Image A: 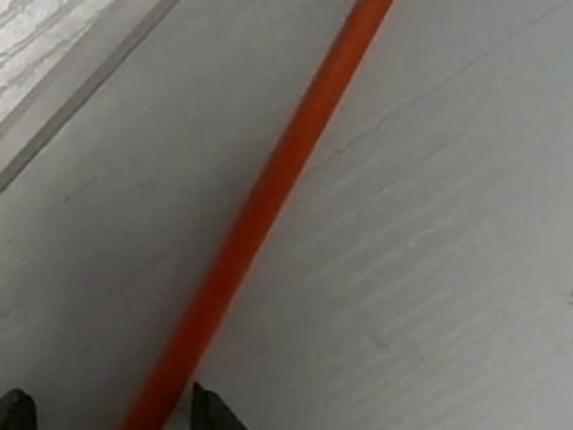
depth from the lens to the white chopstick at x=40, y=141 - 5.3 inches
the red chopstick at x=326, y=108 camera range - 5.6 inches
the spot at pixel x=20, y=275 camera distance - 5.4 inches
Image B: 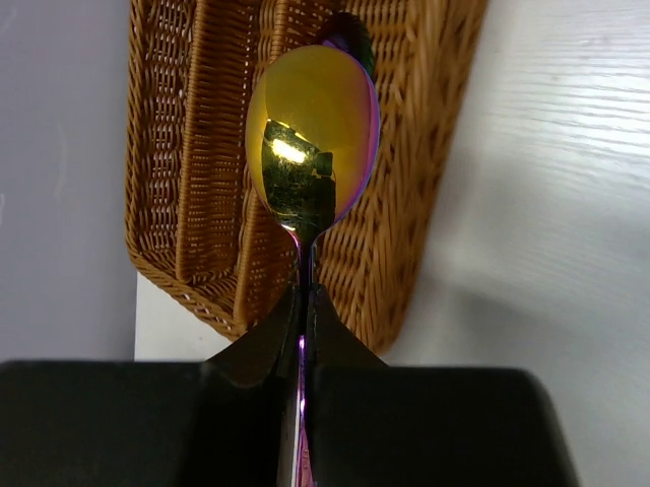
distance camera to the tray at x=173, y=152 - 15.4 inches
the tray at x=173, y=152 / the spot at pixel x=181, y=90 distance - 2.3 inches
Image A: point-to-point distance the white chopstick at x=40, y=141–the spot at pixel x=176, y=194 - 0.9 inches
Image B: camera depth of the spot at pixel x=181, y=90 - 14.8 inches
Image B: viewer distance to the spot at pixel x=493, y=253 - 8.8 inches
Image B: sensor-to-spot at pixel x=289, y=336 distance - 3.7 inches
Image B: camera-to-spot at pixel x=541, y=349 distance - 8.3 inches
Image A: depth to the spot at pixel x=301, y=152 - 5.7 inches
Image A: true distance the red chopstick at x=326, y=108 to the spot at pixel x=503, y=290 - 1.8 inches
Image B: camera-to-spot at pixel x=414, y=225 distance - 8.9 inches
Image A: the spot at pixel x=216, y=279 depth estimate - 5.7 inches
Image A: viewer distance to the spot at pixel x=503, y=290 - 6.1 inches
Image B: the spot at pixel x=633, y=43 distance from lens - 6.8 inches
